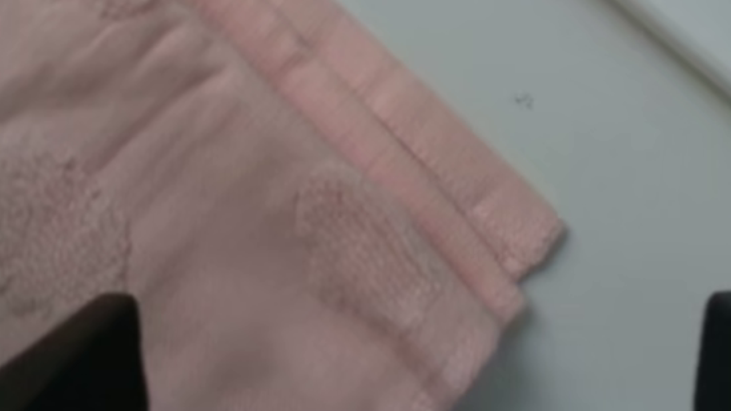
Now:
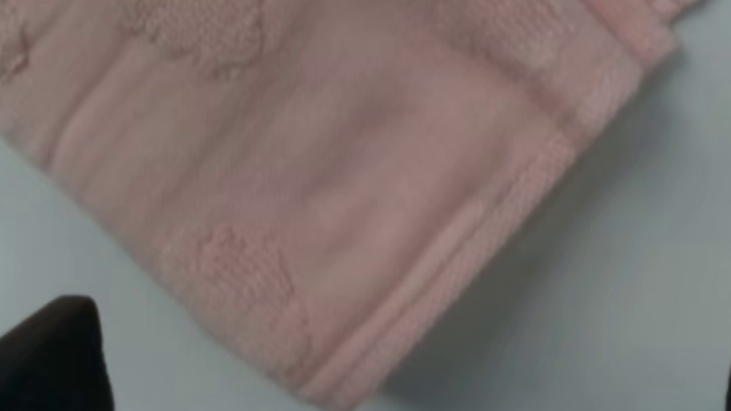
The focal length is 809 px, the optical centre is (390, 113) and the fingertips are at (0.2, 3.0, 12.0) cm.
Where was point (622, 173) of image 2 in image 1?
out of view
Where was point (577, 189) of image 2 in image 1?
out of view
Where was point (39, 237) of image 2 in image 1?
out of view
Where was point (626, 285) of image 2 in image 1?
out of view
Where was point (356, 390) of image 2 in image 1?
out of view
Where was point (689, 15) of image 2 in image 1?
[534, 275]
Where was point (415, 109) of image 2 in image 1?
[281, 368]
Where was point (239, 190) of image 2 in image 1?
out of view
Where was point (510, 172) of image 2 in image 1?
out of view
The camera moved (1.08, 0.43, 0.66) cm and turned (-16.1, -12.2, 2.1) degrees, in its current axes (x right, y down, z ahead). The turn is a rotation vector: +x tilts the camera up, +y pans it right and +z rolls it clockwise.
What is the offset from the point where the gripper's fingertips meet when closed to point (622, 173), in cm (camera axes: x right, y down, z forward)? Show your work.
Match in image 1: out of view, so can't triangulate
Depth ~ 18.9 cm
Right of the camera = (x - centre x) * depth / focal length = (622 - 390) * 18.9 / 809 = 5.4 cm
Down from the camera = (y - centre y) * depth / focal length = (173 - 113) * 18.9 / 809 = 1.4 cm
From the fingertips = (right, down, depth) - fingertips = (5.4, 1.4, 18.9) - (0.2, 3.0, 12.0) = (5.2, -1.6, 6.9) cm
Between the fingers? no
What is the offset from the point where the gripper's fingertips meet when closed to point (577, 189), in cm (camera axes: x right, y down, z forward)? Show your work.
Match in image 1: out of view, so can't triangulate
Depth ~ 19.0 cm
Right of the camera = (x - centre x) * depth / focal length = (577 - 390) * 19.0 / 809 = 4.4 cm
Down from the camera = (y - centre y) * depth / focal length = (189 - 113) * 19.0 / 809 = 1.8 cm
From the fingertips = (right, down, depth) - fingertips = (4.4, 1.8, 19.0) - (0.2, 3.0, 12.0) = (4.2, -1.2, 7.0) cm
Between the fingers? no
